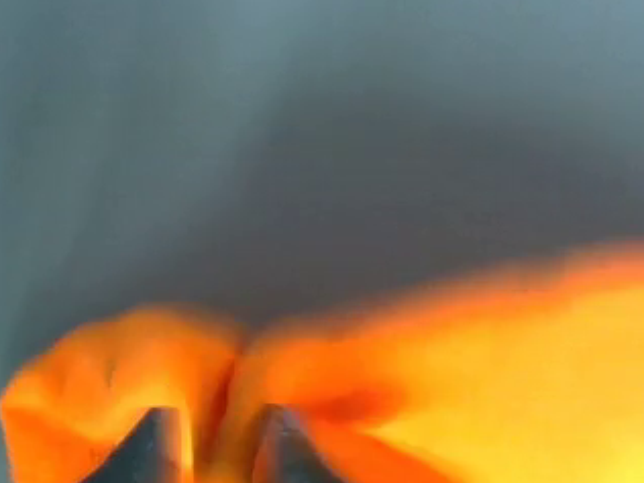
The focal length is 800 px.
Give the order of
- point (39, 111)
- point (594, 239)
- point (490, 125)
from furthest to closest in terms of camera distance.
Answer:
point (594, 239), point (490, 125), point (39, 111)

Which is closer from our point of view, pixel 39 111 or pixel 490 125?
pixel 39 111

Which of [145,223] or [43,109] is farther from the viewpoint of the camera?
[145,223]

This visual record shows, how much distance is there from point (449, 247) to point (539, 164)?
4.0 centimetres

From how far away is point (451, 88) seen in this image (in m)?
0.263

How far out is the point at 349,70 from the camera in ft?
0.823

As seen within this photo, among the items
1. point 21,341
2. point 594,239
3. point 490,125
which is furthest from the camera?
point 594,239

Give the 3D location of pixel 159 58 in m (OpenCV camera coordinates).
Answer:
(-0.047, -0.053, 0.232)

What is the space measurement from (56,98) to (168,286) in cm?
6.9

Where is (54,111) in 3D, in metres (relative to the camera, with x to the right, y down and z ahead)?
(-0.078, -0.038, 0.227)

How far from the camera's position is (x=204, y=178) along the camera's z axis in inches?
9.76

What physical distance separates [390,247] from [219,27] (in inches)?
3.65

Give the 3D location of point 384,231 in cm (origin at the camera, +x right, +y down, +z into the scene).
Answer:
(2.0, -0.3, 27.3)

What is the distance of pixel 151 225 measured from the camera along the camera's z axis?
0.813 feet

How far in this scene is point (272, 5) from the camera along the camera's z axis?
9.34 inches

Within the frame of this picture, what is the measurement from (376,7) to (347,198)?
5.9 centimetres

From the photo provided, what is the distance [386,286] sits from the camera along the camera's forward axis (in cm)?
28.1

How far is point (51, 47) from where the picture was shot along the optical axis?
221mm

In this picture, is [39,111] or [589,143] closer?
[39,111]

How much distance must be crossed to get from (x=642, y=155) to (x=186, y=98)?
160mm

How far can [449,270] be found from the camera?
0.286 m

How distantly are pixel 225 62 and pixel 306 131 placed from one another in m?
0.034

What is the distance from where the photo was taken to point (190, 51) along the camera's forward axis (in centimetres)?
23.4
